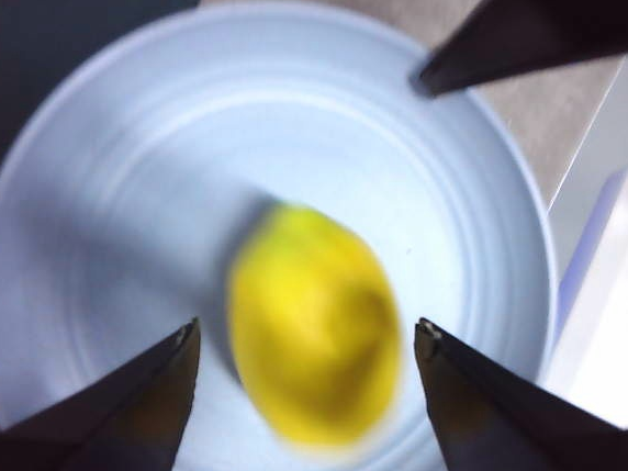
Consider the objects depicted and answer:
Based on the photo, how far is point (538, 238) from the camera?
0.248 metres

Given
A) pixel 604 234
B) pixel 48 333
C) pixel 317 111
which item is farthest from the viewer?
pixel 604 234

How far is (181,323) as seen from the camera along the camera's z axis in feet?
0.667

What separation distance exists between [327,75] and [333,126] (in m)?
0.024

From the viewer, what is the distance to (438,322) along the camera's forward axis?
23.0cm

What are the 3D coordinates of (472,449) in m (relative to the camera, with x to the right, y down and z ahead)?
(0.031, 0.042, 0.099)

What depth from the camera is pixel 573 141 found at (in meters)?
0.330

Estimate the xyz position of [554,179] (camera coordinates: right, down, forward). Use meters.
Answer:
(0.148, -0.034, 0.309)

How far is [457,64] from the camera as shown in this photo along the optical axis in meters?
0.197

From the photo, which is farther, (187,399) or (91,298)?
(91,298)

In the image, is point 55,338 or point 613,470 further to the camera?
point 55,338

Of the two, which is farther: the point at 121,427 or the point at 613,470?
the point at 121,427

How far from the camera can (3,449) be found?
2.36 inches

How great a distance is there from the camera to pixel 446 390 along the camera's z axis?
0.110 meters

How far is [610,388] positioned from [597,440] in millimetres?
265

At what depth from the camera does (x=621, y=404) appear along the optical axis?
28.8cm

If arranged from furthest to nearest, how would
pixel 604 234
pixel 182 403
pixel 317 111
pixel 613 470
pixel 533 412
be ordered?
1. pixel 604 234
2. pixel 317 111
3. pixel 182 403
4. pixel 533 412
5. pixel 613 470

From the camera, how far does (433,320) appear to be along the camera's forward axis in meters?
0.229

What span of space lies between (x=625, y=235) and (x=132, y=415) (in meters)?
0.325

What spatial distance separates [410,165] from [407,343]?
8.4 centimetres

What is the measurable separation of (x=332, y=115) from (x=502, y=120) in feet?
0.449

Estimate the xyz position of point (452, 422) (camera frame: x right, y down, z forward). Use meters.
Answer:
(0.030, 0.040, 0.108)

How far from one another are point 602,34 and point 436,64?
6.7 cm
